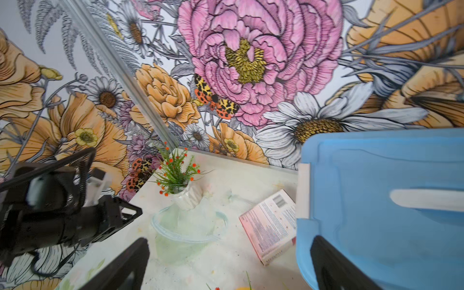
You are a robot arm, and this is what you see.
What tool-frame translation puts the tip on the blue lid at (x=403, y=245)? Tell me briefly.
Travel 0.185 metres right, 0.071 metres down and 0.051 metres forward.
